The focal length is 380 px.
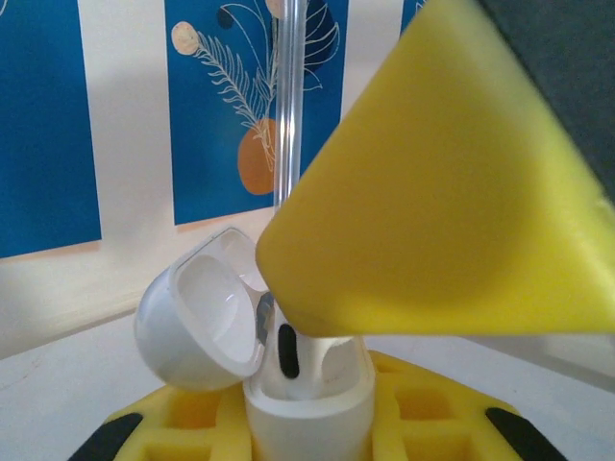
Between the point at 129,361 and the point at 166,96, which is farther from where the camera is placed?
the point at 166,96

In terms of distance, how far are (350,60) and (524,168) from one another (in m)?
0.759

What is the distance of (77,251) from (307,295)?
60.8cm

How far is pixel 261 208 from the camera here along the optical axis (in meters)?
0.838

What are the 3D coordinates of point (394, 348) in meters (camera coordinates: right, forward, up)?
(0.128, 0.557, -0.175)

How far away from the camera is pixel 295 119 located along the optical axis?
81.1 centimetres

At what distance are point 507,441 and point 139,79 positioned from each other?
2.124 ft

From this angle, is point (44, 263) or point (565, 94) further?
point (44, 263)

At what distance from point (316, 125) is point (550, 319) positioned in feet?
2.609

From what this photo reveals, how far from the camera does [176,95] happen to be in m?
0.624

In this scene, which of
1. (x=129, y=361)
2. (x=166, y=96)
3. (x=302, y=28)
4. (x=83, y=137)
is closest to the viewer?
(x=129, y=361)

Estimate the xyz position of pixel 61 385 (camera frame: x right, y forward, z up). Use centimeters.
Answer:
(-29.1, 44.1, -18.4)

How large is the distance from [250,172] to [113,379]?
466mm

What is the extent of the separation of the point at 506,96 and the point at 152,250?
0.680 meters

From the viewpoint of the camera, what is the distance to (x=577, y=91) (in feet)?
0.105

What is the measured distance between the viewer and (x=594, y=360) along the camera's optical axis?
551mm

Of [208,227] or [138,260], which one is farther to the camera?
[208,227]

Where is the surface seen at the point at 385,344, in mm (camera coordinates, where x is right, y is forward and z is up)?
(116, 565, -171)

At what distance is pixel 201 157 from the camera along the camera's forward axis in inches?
27.02

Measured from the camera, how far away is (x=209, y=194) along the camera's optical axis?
0.718 m

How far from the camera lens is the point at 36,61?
47.0 centimetres

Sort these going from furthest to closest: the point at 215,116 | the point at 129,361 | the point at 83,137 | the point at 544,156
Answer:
the point at 215,116, the point at 83,137, the point at 129,361, the point at 544,156

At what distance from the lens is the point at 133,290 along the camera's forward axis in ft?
2.076
